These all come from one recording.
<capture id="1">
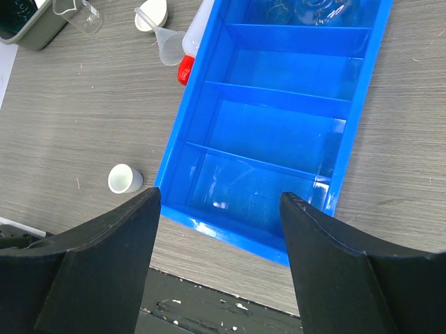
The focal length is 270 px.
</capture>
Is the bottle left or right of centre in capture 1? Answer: right
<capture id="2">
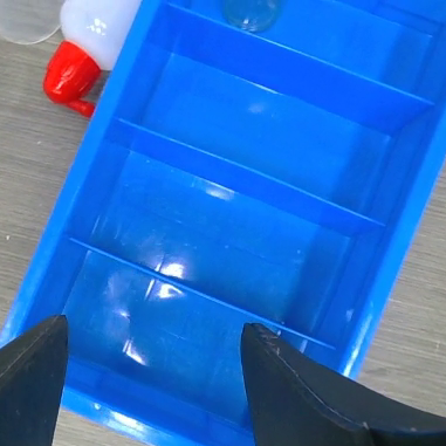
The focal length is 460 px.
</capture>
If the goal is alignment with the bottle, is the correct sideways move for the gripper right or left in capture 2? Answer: left
